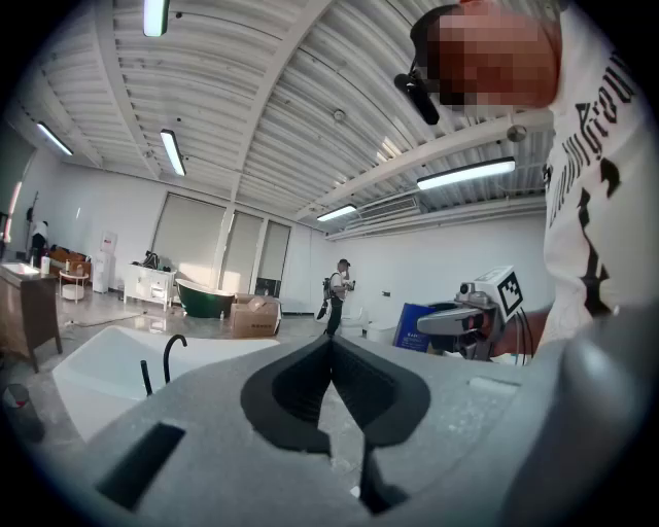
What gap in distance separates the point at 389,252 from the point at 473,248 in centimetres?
183.8

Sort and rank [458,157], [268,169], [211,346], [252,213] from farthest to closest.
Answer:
[252,213] > [268,169] > [458,157] > [211,346]

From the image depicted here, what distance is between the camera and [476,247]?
2268 mm

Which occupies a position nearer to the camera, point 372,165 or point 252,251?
point 372,165

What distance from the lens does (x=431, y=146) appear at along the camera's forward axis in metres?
1.371

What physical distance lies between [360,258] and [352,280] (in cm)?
66.5

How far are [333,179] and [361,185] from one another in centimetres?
58.7

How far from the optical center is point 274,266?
4.354 meters

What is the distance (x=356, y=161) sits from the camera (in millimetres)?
2042

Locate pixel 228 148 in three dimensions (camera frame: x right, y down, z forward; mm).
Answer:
(-1617, -1772, 1867)

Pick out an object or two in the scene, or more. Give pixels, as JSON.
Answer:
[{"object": "black tap", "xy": [166, 363]}]

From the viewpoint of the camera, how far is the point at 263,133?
1.625 metres

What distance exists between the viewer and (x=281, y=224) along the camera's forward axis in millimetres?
4486

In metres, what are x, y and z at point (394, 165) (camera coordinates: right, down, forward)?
(0.848, -1.276, 1.792)

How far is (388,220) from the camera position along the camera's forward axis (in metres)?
3.335

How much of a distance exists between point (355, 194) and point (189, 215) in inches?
157.09

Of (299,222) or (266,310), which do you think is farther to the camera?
(299,222)

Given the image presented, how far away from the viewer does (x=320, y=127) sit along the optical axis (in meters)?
1.512
